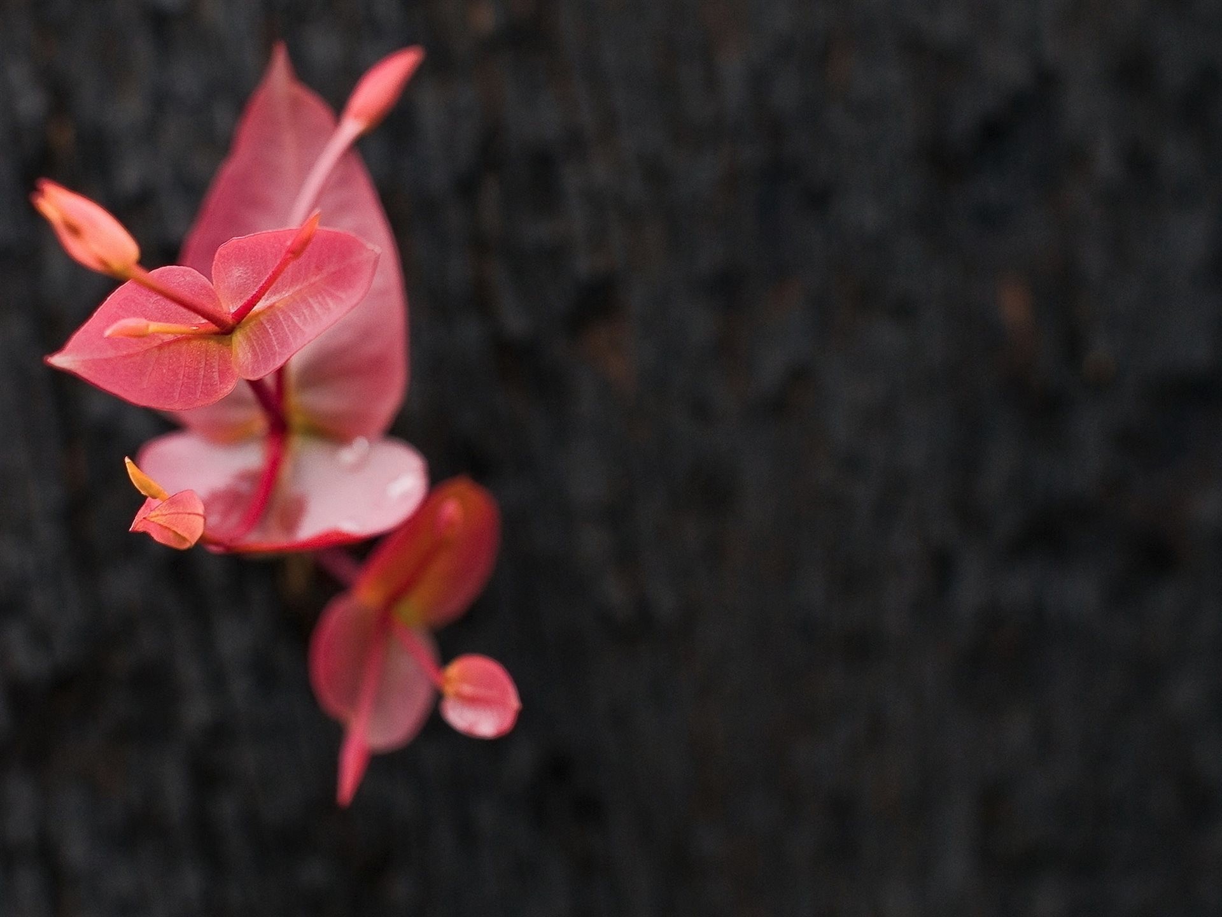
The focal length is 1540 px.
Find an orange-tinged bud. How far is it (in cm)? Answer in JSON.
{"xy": [87, 230], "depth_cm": 14.7}
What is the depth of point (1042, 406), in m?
0.268
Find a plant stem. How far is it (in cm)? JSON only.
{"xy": [323, 169], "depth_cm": 18.5}
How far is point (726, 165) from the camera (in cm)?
24.8
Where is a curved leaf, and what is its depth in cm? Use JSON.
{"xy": [350, 203], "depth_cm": 18.8}
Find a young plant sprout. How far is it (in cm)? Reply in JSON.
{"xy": [301, 406], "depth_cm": 19.3}
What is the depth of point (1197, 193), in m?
0.266
